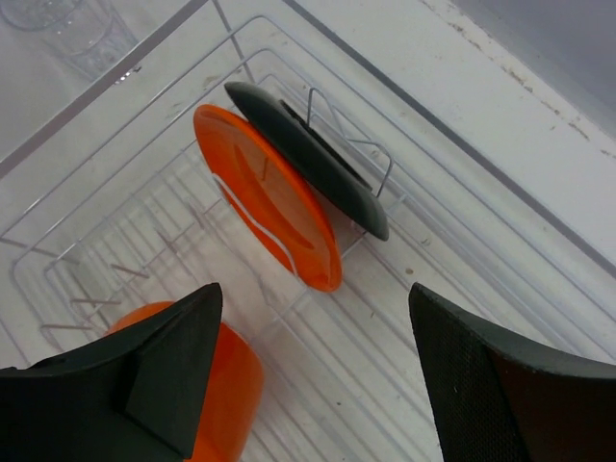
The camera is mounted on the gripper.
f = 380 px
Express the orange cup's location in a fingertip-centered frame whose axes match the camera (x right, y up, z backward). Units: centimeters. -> (-4.6, -7.2, -7.0)
